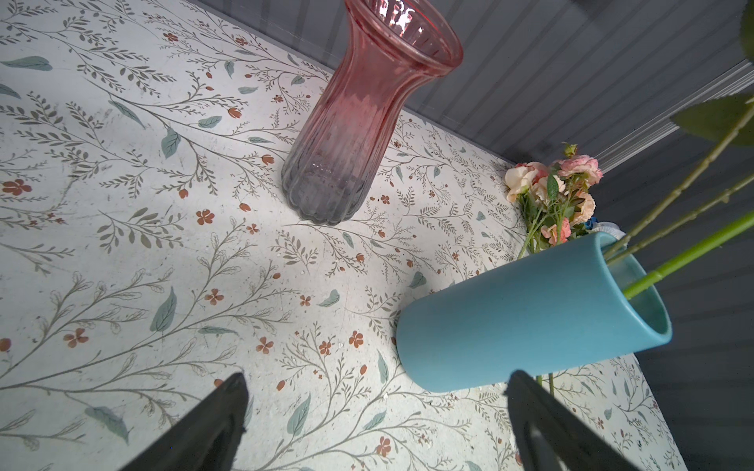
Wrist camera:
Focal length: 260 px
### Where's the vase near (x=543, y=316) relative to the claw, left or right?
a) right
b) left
a)

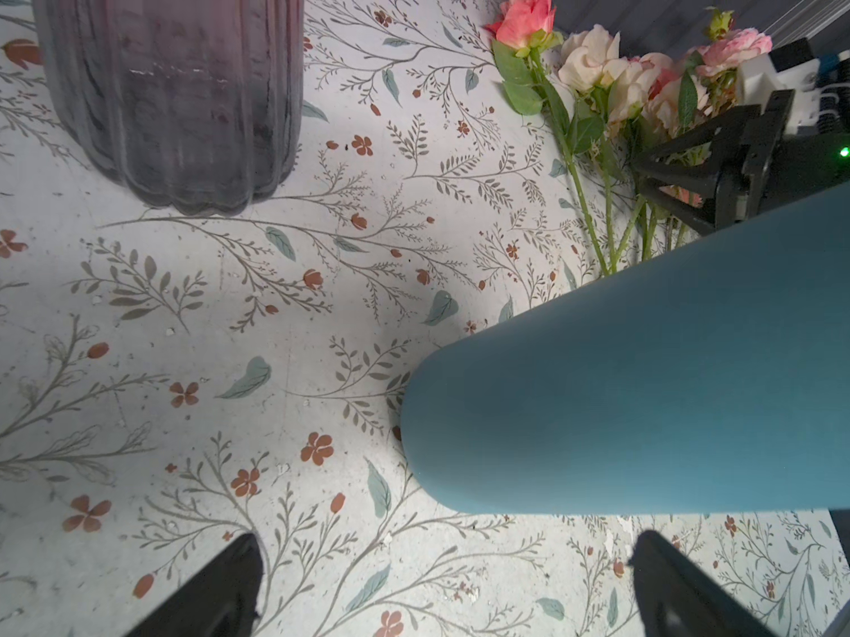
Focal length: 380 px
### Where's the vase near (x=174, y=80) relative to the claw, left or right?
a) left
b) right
a)

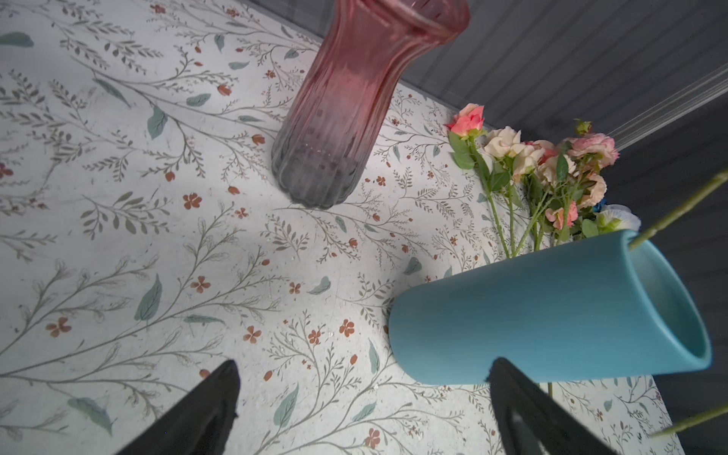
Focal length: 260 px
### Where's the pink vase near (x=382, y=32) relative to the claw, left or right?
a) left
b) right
b)

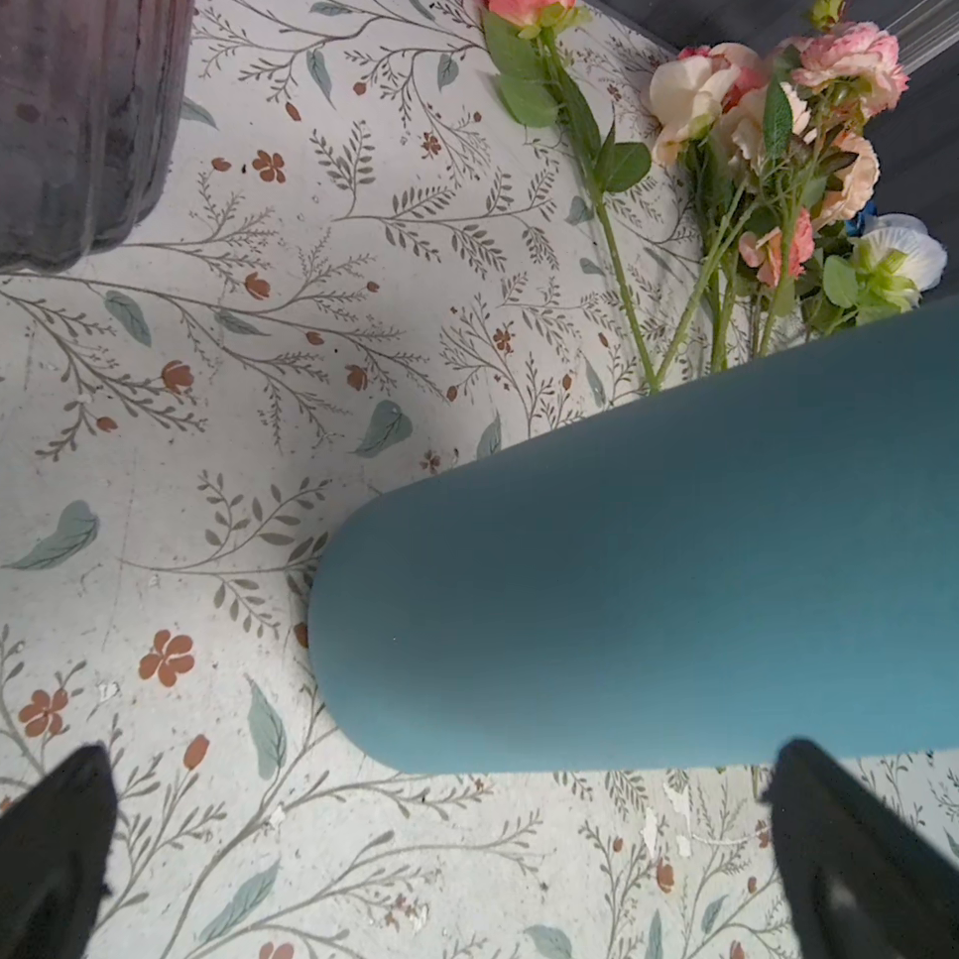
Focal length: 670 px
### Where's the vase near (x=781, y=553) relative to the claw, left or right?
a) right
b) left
a)

